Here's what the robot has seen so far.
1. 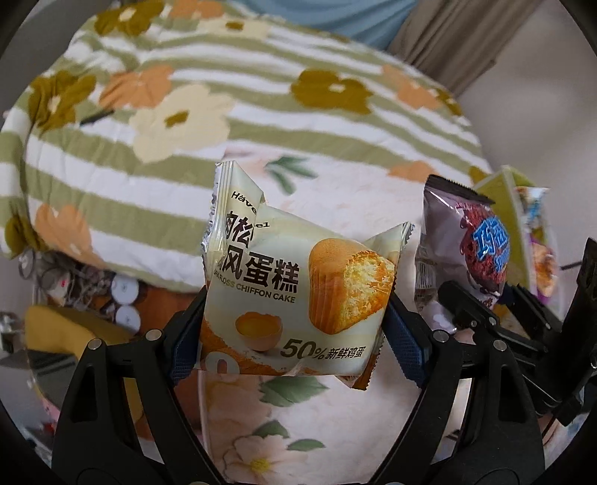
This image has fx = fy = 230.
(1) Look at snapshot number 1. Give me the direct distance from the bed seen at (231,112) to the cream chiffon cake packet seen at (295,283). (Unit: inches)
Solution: 22.7 inches
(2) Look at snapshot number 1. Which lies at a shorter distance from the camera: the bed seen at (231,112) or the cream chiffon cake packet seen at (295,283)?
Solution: the cream chiffon cake packet
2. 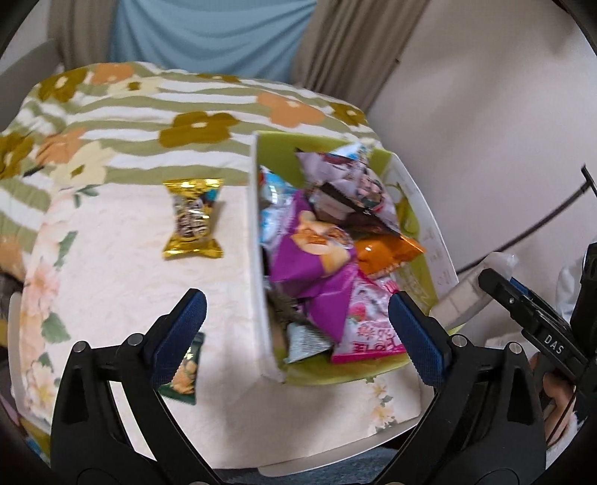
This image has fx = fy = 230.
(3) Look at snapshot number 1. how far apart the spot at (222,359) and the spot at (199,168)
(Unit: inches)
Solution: 18.2 inches
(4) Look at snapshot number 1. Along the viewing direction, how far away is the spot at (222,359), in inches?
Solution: 3.4 inches
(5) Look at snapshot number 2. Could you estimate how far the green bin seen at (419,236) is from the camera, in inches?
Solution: 13.3 inches
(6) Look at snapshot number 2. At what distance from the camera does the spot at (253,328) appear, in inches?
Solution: 11.2 inches
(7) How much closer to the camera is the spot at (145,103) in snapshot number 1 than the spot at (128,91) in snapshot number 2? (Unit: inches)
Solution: 8.0 inches
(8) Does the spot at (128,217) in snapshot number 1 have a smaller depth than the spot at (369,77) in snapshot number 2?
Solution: yes
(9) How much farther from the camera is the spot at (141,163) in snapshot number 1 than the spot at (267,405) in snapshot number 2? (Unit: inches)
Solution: 7.8 inches
